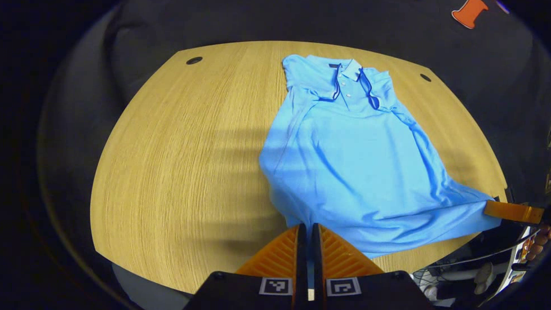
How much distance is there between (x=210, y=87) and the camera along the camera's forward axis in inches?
15.02

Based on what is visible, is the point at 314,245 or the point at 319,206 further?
the point at 319,206

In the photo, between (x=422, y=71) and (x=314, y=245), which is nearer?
(x=314, y=245)

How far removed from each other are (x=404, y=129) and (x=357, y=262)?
33.7 centimetres

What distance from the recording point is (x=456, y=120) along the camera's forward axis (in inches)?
12.86

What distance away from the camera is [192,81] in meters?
0.40

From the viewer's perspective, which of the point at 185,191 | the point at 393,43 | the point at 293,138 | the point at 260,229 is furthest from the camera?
the point at 393,43

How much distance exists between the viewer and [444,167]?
23.1 centimetres

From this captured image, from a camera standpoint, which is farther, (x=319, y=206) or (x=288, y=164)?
(x=288, y=164)

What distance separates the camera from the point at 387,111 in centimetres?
32.4

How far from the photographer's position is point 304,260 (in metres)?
0.09

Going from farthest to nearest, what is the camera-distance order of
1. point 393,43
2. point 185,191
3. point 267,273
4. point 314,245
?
1. point 393,43
2. point 185,191
3. point 314,245
4. point 267,273

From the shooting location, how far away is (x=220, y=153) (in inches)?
11.00

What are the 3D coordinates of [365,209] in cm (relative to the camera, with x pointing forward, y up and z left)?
(21.6, -8.8, -12.1)

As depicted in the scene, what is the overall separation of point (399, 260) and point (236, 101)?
42.3 centimetres

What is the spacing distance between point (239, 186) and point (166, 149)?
164mm

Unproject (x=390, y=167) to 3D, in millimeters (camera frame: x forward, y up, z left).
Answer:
(251, -24, -187)

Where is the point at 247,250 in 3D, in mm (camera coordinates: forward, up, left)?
(199, -136, 41)

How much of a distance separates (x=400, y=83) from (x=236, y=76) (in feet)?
1.56

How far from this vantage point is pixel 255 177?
0.838ft

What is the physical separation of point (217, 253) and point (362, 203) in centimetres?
21.5

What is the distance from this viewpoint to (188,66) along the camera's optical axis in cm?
45.8

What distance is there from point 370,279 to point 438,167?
1.041 feet
